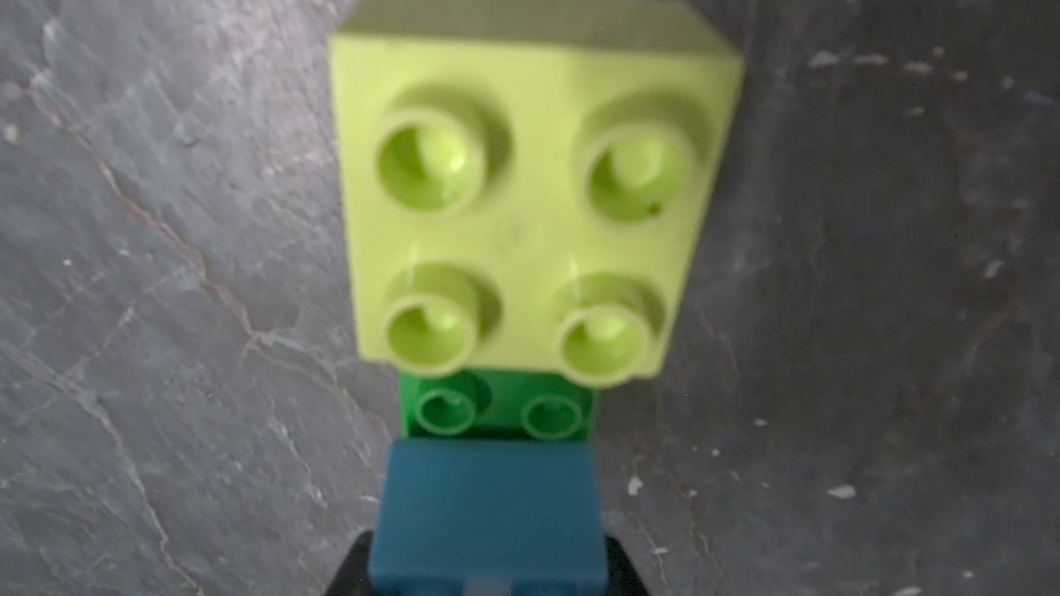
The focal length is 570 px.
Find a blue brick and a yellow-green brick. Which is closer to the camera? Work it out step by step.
Blue brick: pixel (490, 543), depth: about 8.1 cm
Yellow-green brick: pixel (535, 113), depth: about 4.9 cm
Compare the depths: 4.9 < 8.1
Closer: yellow-green brick
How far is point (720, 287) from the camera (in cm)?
10.2
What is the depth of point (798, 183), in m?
0.09
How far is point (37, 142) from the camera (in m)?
0.09
